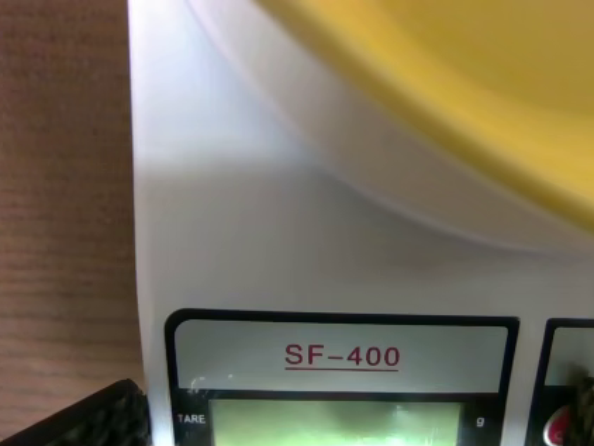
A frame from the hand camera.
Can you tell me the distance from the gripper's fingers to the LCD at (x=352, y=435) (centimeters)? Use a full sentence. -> The distance from the fingertips to the LCD at (x=352, y=435) is 0.5 cm.
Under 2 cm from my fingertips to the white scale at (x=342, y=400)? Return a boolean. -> True
